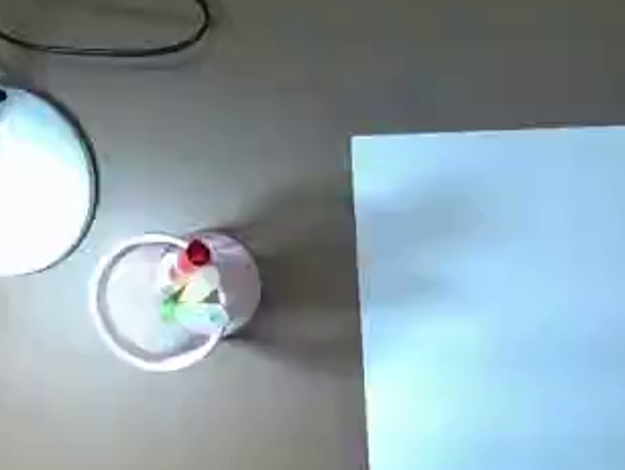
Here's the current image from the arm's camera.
I need to know: is the spot at pixel [332, 387] over 100 cm from the camera? Answer yes or no.
Answer:
No.
I need to know: is the spot at pixel [566, 312] over 100 cm from the camera? Answer yes or no.
Answer:
No.
I need to know: is the spot at pixel [514, 204] over 30 cm from the camera? Answer yes or no.
Answer:
Yes.
I need to know: is the spot at pixel [100, 51] over 90 cm from the camera? Answer yes or no.
Answer:
No.
I need to know: is the spot at pixel [216, 428] over 25 cm from the camera? Answer yes or no.
Answer:
Yes.
I need to know: is the spot at pixel [367, 182] over 80 cm from the camera? Answer yes or no.
Answer:
No.
